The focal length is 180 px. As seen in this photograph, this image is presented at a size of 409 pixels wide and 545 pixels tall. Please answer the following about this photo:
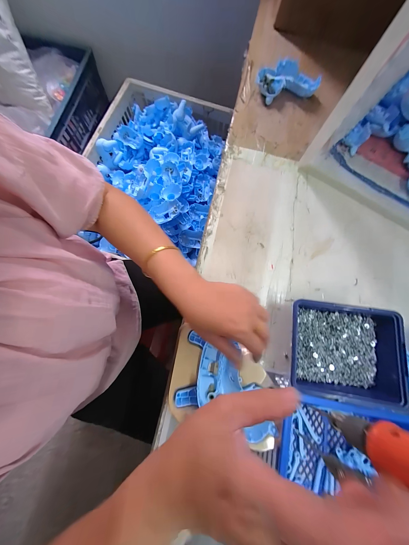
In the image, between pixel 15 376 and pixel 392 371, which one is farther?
pixel 392 371

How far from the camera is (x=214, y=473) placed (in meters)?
0.111

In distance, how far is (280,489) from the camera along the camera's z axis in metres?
0.090

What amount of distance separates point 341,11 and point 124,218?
32.43 inches

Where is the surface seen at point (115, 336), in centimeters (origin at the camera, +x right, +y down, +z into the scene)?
(-16.7, 12.1, 34.4)

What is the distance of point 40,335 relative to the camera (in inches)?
6.47

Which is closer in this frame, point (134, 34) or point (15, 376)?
point (15, 376)

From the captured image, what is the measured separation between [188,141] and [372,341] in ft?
3.052

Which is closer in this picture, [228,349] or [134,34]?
[228,349]

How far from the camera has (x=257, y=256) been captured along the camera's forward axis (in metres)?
0.383

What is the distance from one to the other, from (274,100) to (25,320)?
66.8cm

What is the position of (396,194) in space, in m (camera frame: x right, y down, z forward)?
(0.436, -0.178, 0.417)

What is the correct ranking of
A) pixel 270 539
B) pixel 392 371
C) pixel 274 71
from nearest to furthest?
pixel 270 539 → pixel 392 371 → pixel 274 71

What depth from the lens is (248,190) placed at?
411mm

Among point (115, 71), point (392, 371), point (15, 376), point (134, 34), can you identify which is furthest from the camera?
point (115, 71)

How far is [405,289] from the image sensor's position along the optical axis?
37.7 centimetres

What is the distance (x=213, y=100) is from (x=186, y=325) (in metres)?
1.049

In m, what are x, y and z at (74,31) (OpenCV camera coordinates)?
(-0.542, -1.003, 0.764)

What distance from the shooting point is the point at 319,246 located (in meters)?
0.398

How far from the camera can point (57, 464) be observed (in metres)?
0.857

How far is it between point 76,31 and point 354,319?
1398mm

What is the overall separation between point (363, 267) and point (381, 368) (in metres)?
0.195

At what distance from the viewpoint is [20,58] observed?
0.744 metres
